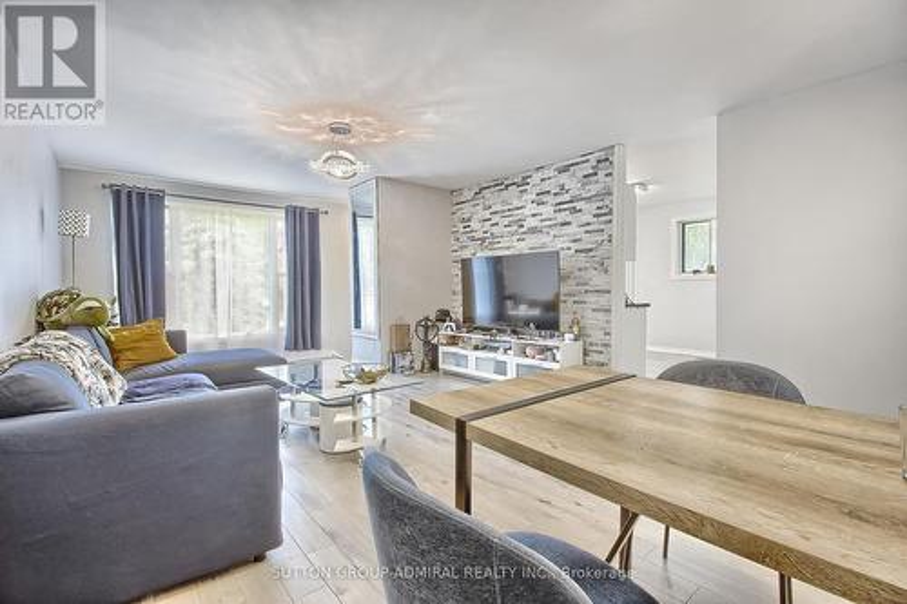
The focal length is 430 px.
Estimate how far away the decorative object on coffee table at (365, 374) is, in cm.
290.0
